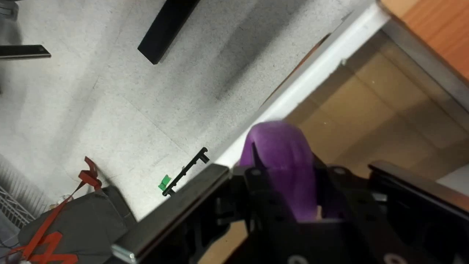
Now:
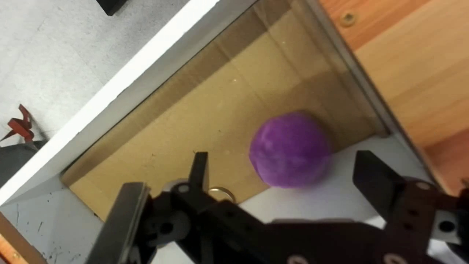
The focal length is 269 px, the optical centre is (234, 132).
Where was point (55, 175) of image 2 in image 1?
hidden
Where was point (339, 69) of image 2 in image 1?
[440, 98]
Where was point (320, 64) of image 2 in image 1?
[415, 96]
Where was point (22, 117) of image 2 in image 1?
[88, 168]
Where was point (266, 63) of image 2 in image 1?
[356, 104]
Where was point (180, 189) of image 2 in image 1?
on the gripper
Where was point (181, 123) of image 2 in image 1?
hidden
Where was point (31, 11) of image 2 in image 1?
[86, 73]
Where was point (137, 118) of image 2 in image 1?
hidden
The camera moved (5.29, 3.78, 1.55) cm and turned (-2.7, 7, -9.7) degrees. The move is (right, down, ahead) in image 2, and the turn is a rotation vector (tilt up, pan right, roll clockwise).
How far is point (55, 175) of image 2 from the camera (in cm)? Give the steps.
Same point in image 1: hidden, so can't triangulate
Depth ≈ 30.2 cm
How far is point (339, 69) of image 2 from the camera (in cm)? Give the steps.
Same point in image 1: (440, 98)
Lens distortion: small
With the camera's turn undone = (440, 98) rotated by (2.7, -7, 9.7) degrees = (396, 118)
Disparity in x = 396 − 339 = 57 px
Pixels from centre = 396 − 234 = 162 px
Depth = (focal length × move right − pixels from centre × move ahead) / disparity = (269 × 5.29 − 162 × 1.55) / 57 = (1423.01 − 251.1) / 57 = 1171.91 / 57 = 20.6 cm
